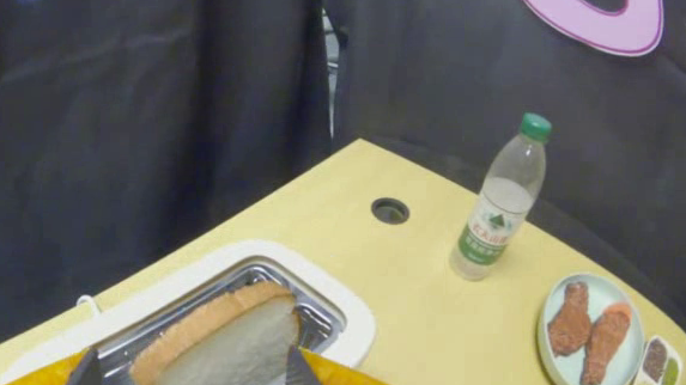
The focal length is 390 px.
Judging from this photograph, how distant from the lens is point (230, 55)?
1.892 ft

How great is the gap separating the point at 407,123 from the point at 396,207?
9.46 inches

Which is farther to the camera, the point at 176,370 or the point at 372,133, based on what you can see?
the point at 372,133

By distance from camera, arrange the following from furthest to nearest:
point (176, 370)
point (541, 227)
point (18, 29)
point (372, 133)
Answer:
point (372, 133) > point (541, 227) > point (18, 29) > point (176, 370)

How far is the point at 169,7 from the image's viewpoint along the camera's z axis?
0.443 m

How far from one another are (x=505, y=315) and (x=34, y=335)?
0.509 metres

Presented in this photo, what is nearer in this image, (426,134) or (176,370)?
(176,370)

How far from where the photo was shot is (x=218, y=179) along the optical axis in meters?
0.683

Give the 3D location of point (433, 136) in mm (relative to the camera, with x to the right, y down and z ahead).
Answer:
(173, -115, 711)

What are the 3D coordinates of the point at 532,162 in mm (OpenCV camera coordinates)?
(196, -35, 363)

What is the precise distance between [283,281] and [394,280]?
23.6cm

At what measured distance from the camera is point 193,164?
0.611 m

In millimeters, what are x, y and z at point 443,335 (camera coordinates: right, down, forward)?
(116, 164, 379)

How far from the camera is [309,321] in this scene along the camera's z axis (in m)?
0.202

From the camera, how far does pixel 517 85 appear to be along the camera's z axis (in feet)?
1.940

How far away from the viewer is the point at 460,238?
460 mm

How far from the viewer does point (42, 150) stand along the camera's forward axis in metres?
0.395

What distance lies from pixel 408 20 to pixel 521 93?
23.2cm

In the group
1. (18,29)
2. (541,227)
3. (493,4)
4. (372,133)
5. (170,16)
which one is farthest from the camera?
(372,133)

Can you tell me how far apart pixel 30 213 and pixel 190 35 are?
378 millimetres

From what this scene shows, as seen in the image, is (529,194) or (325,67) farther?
(325,67)

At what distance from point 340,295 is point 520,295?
12.97 inches

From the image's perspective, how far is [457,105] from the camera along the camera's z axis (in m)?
0.666
